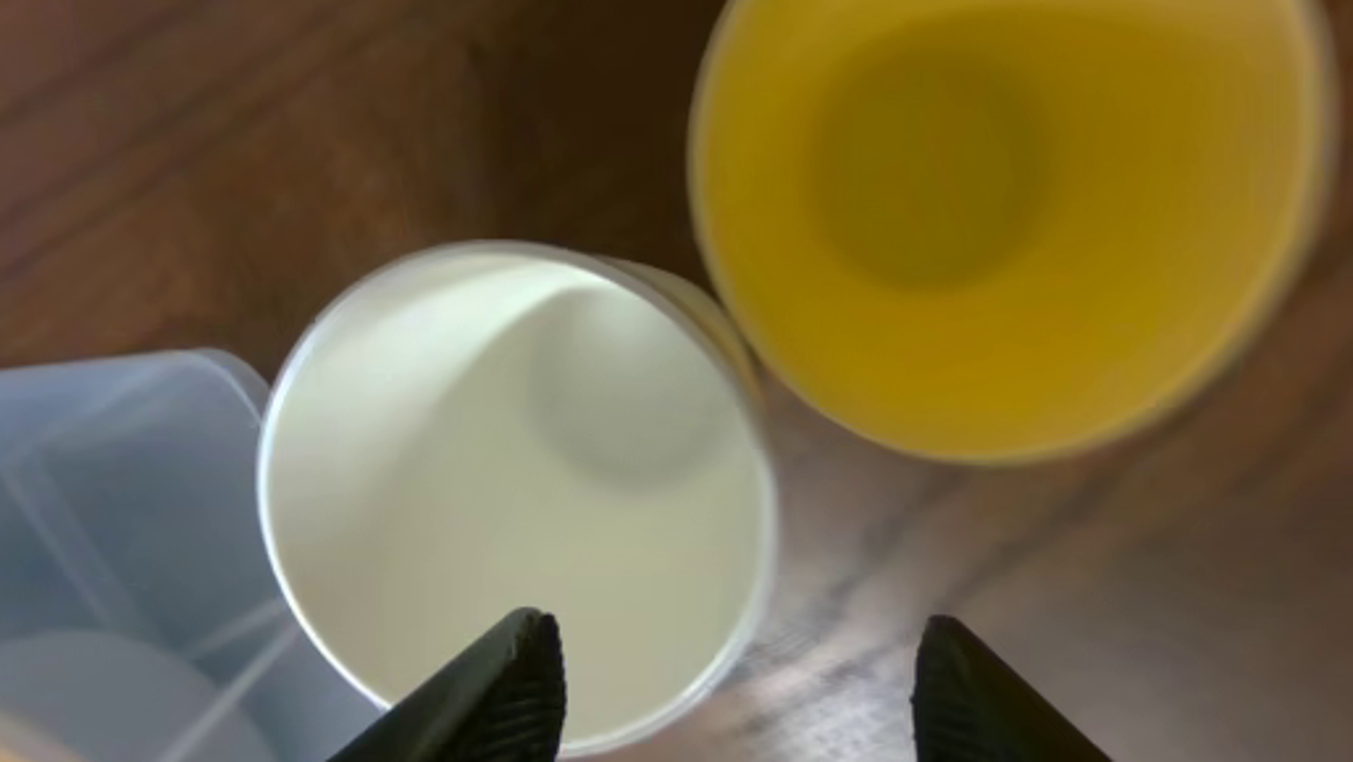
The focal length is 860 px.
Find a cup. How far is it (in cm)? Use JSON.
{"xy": [1012, 116], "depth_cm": 17.8}
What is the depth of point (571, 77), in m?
0.191
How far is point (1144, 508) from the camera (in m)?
0.195
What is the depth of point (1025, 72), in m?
0.173
